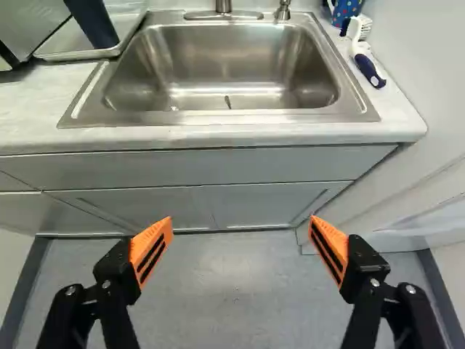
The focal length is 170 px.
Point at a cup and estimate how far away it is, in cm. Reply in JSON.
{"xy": [92, 22], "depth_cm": 39.3}
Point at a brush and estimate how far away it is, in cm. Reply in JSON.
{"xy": [368, 61], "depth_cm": 39.5}
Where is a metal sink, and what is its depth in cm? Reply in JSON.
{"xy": [232, 65], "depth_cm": 63.5}
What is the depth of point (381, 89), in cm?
38.5
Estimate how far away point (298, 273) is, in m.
0.976
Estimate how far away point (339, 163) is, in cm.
42.4
